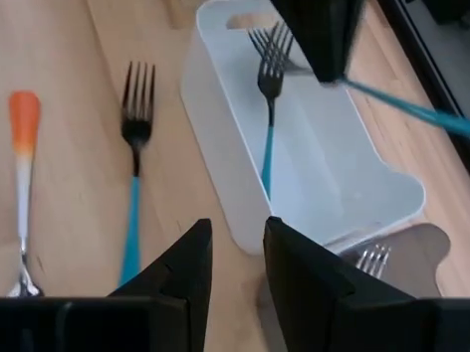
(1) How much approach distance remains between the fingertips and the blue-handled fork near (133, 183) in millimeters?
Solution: Still 140 mm.
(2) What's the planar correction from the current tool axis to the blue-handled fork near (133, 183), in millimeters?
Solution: The alignment correction needed for the blue-handled fork near (133, 183) in gripper coordinates is 71 mm to the left and 40 mm down.
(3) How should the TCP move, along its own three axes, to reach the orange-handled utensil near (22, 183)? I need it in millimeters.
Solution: Shift 144 mm to the left, 30 mm down and 115 mm forward.
